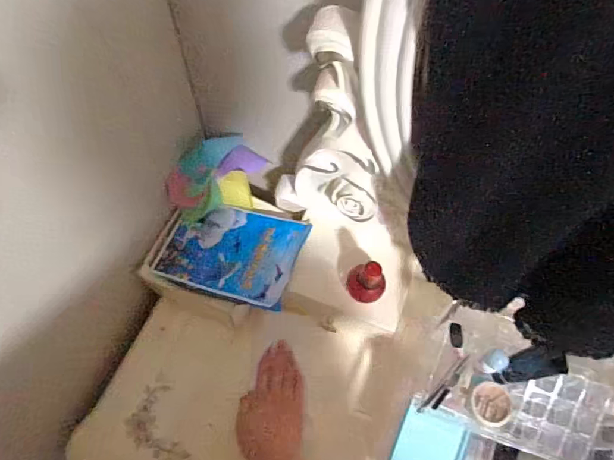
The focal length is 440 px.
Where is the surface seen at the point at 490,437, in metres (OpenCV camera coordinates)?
(0.222, 0.251, 0.525)

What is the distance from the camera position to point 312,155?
20.65 inches

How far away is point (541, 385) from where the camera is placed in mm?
487

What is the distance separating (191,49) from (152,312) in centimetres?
37.8

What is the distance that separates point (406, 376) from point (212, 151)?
1.431 feet

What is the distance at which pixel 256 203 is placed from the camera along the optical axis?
671mm

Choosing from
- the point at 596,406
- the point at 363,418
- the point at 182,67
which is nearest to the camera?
the point at 596,406

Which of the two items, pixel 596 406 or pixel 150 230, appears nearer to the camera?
pixel 596 406

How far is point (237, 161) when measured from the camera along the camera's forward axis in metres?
0.669

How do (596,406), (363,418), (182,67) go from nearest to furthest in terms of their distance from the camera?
(596,406) < (182,67) < (363,418)

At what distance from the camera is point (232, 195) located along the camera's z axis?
0.669m

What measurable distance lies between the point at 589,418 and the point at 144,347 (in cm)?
58.0

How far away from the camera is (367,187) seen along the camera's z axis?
1.759ft

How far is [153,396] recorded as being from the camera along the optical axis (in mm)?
616

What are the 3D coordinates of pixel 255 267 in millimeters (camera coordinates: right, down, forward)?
(-72, 52, 621)

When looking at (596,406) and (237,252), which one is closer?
(596,406)

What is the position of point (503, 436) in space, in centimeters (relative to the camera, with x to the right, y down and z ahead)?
(23.5, 24.8, 52.1)

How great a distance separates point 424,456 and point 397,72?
453 millimetres

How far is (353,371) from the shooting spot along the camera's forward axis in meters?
0.652

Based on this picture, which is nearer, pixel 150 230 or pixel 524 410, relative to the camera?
pixel 524 410

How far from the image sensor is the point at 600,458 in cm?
48.6

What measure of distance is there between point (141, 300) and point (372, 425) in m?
0.382

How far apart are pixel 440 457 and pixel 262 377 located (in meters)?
0.254
